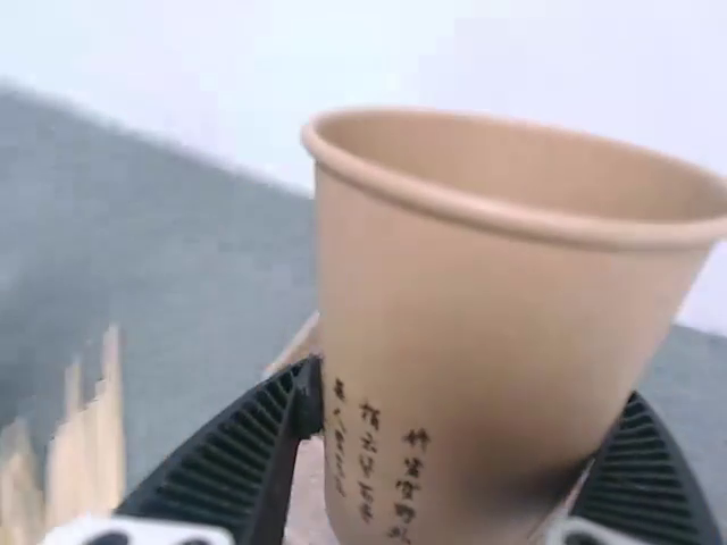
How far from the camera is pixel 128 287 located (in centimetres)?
41.8

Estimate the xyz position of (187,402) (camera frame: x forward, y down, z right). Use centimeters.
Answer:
(37.7, 9.5, -13.7)

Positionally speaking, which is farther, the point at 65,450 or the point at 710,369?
the point at 710,369

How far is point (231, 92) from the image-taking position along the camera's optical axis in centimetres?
50.8

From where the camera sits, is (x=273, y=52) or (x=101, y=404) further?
(x=273, y=52)

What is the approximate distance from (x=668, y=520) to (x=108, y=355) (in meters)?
0.389

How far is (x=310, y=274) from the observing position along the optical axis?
0.479 metres

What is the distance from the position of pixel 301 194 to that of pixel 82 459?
313 millimetres

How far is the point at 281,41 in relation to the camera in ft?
1.522

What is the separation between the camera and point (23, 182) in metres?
0.451

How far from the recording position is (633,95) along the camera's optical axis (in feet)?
1.483

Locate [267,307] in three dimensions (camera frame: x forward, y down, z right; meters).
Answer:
(0.444, 0.030, -0.093)

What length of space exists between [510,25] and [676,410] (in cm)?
41.9

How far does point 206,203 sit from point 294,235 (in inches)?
3.54

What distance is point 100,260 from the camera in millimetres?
425

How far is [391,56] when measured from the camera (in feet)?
1.505

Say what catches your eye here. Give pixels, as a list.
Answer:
- cup (490, 284)

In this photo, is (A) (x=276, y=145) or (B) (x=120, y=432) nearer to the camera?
(B) (x=120, y=432)
